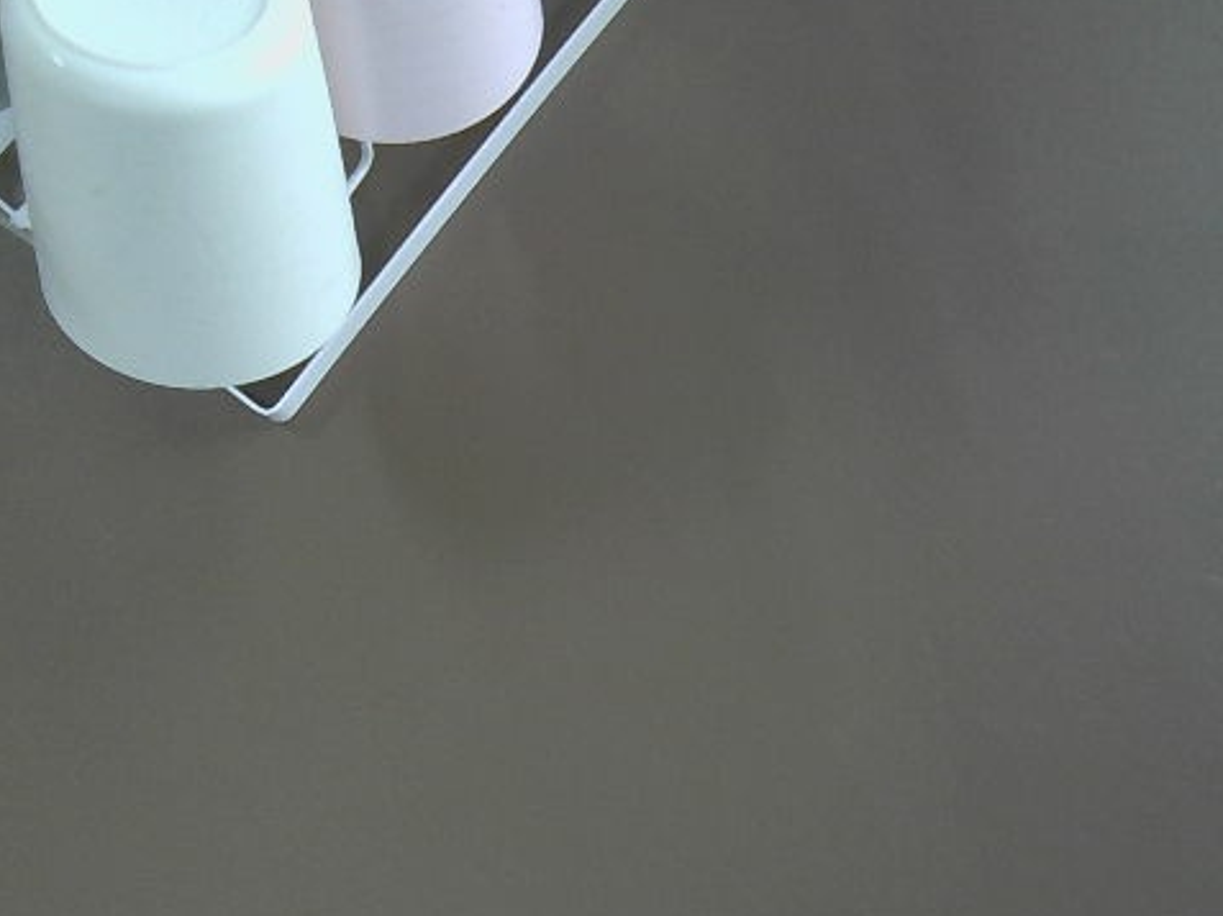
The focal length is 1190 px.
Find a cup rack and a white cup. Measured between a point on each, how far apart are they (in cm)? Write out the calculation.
Cup rack: pixel (411, 188), depth ≈ 38.3 cm
White cup: pixel (193, 239), depth ≈ 24.4 cm
Gap across the image ≈ 5.9 cm
Depth gap = 38.3 - 24.4 = 13.9 cm
Straight-line distance = √(gap across the image² + depth gap²) = √(5.9² + 13.9²) = 15.1 cm
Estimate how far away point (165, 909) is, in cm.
36.6
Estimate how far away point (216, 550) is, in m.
0.375
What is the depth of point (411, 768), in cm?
36.9
